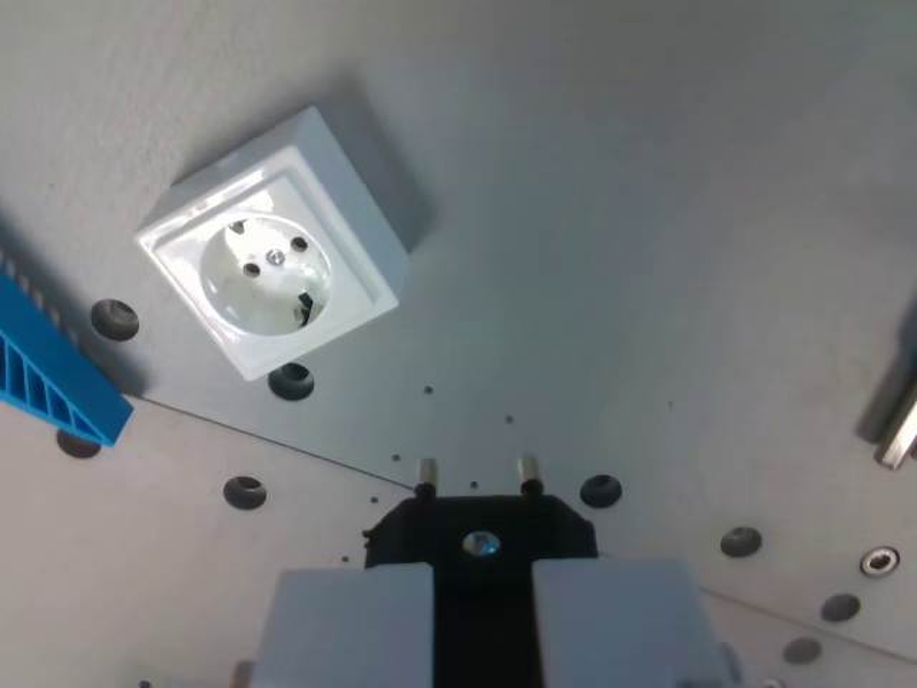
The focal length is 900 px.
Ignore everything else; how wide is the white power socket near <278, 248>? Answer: ~2.7 inches
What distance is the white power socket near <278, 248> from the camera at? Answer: ~11.4 inches
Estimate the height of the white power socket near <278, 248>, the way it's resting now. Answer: ~2.0 inches
